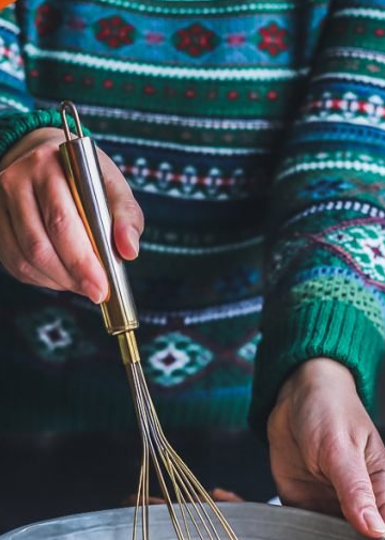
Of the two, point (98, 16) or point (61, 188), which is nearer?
point (61, 188)

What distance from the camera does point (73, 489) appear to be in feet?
3.09

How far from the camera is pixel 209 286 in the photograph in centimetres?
119

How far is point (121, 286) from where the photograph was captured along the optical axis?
69 centimetres

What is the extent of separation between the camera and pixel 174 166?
1.14 meters

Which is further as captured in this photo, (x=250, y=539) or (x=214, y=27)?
(x=214, y=27)

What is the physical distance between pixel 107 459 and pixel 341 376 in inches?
11.8

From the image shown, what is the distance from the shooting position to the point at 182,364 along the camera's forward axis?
1.18 meters

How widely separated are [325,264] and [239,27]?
35cm

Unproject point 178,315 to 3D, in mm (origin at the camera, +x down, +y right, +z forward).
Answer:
(50, -16, 1170)

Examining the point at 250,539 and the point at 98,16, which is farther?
the point at 98,16

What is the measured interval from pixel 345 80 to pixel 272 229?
0.16 metres

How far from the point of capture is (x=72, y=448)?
1.04 m

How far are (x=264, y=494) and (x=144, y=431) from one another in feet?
0.88

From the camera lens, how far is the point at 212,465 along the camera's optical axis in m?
0.99

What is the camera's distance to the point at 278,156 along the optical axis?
1.17m

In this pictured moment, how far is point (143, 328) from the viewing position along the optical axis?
1.17m

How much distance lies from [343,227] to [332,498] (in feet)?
0.85

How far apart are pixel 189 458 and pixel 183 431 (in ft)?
0.23

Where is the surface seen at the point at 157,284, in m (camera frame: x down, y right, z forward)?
(0.02, -0.04, 1.17)

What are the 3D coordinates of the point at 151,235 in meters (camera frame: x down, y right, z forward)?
(-0.04, -0.04, 1.16)
